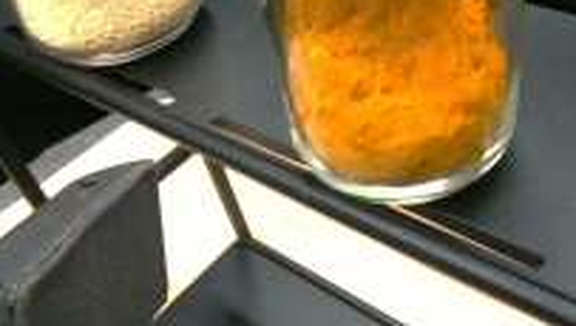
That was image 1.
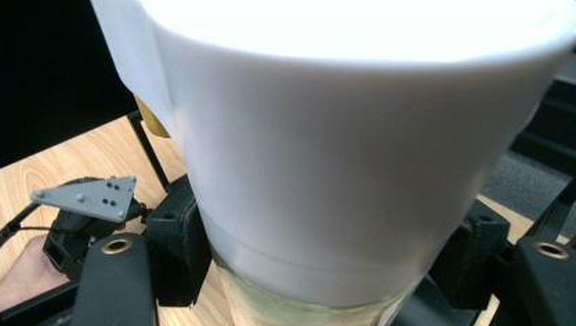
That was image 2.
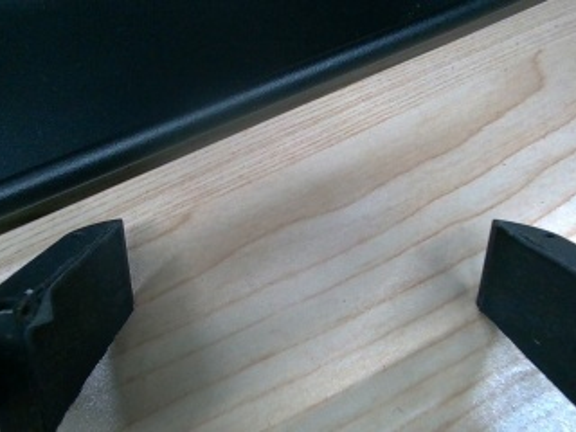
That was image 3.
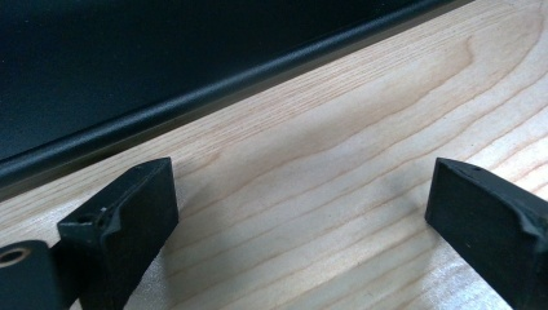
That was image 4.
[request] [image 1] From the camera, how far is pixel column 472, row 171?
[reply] About 5.4 in.
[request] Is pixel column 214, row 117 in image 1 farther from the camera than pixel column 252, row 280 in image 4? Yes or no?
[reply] Yes.
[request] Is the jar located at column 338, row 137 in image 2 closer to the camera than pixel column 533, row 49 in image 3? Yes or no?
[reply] Yes.
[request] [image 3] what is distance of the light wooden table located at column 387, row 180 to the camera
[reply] About 5.6 in.
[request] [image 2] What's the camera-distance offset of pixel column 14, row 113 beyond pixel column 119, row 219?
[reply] About 26.3 in.
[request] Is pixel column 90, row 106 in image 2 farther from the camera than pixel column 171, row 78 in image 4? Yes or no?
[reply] Yes.
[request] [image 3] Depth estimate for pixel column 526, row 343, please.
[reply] About 3.3 in.
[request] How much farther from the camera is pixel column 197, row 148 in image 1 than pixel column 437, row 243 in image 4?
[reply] 2.0 in.
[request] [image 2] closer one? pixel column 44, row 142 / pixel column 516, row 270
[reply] Pixel column 516, row 270.
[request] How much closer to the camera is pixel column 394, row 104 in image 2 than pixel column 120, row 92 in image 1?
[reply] 6.3 in.
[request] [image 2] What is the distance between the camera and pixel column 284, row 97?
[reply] About 1.5 in.
